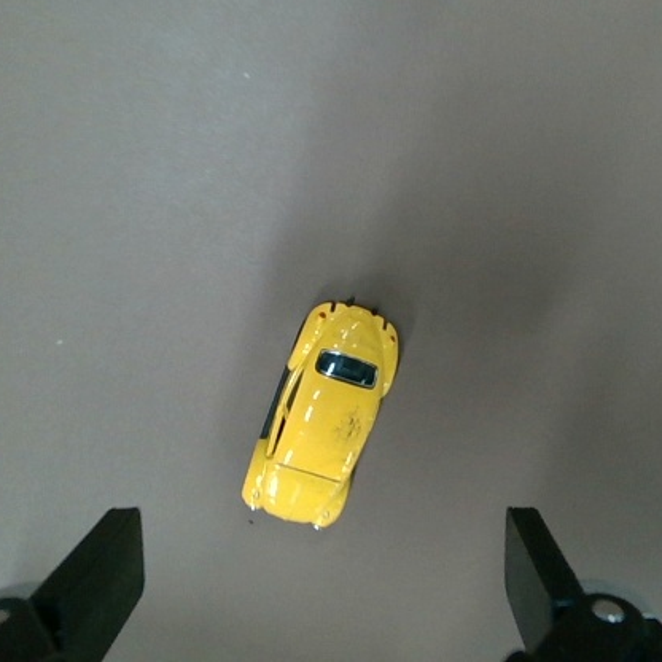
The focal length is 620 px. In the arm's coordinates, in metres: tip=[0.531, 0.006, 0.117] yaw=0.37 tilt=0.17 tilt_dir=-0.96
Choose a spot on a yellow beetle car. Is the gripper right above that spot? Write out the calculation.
Yellow beetle car: at (336, 382)
Going straight down, the gripper lands at: (329, 382)
Gap right in the picture: about 0.003 m
Gap up in the picture: about -0.001 m
Picture right, in the arm's axes = (cos(yaw), sin(yaw)) = (cos(0.37), sin(0.37)) = (0.932, 0.362)
Picture up, in the arm's axes = (-sin(yaw), cos(yaw)) = (-0.362, 0.932)
Move = gap right * picture right + gap up * picture up = 0.003 * (0.932, 0.362) + (-0.001) * (-0.362, 0.932) = (0.003, 0.000) m
New position = tip + move = (0.531, 0.006) + (0.003, 0.000) = (0.534, 0.006) m
Distance to move = sqrt(0.003^2 + 0.000^2) = 0.003 m
Lined up (within 0.02 m)? 0.003 < 0.02, so yes
